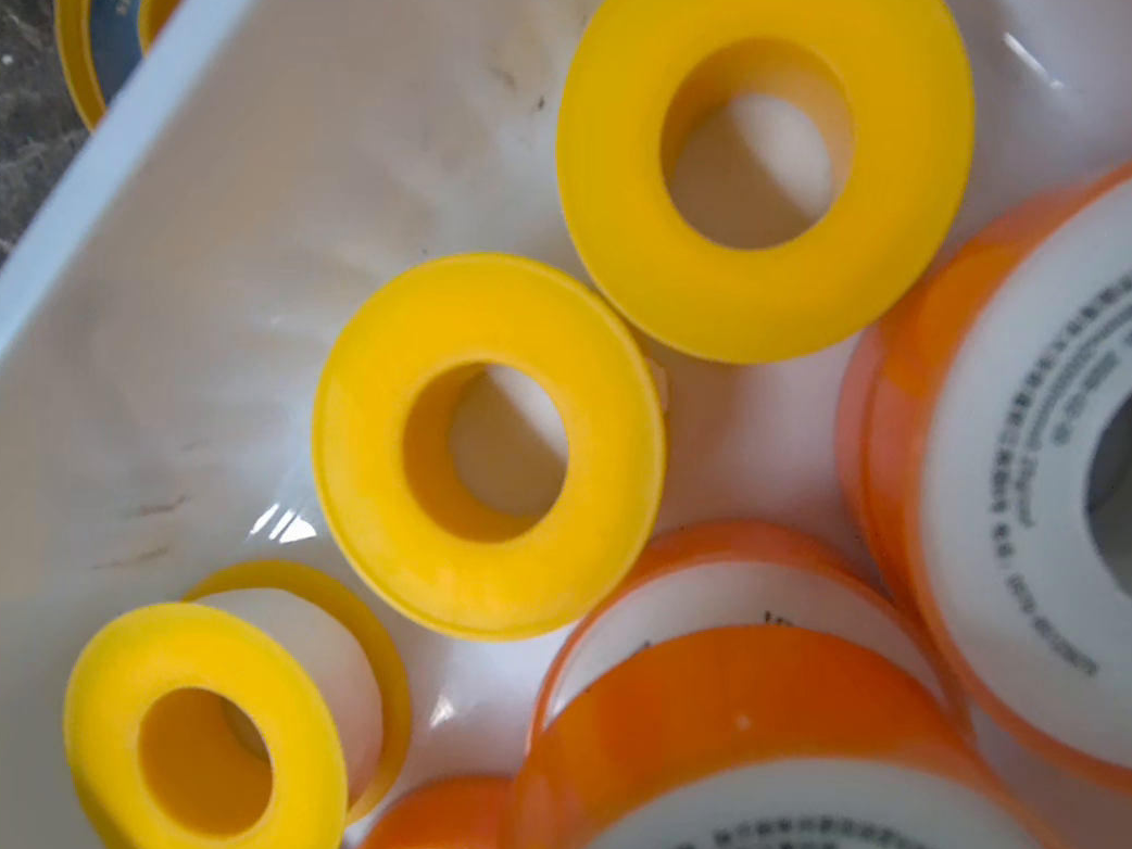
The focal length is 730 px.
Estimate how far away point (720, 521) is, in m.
0.14
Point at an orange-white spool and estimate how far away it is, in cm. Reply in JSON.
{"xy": [755, 771], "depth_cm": 7.0}
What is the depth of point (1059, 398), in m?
0.08
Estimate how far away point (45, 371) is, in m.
0.09
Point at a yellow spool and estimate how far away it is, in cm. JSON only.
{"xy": [479, 572], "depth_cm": 11.8}
